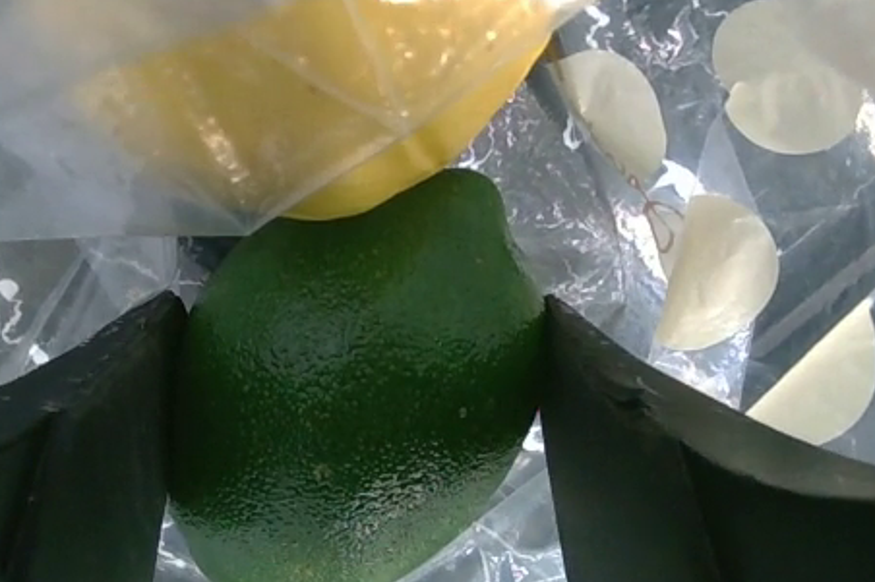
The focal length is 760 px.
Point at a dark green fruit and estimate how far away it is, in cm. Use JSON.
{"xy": [359, 379], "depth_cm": 11.5}
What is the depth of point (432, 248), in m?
0.124
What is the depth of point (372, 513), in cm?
11.6
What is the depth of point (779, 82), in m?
0.173
